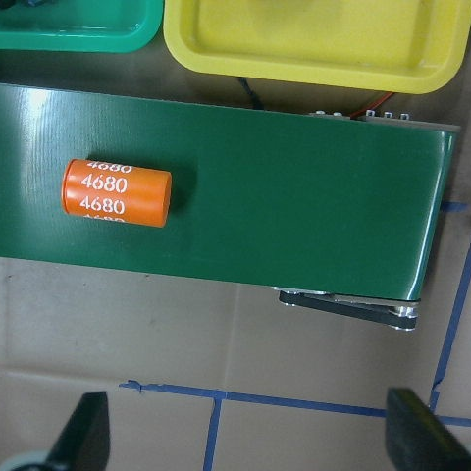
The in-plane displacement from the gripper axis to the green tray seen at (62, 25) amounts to 15.2 centimeters to the left and 23.0 centimeters up.
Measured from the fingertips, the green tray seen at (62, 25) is 39.7 centimeters away.
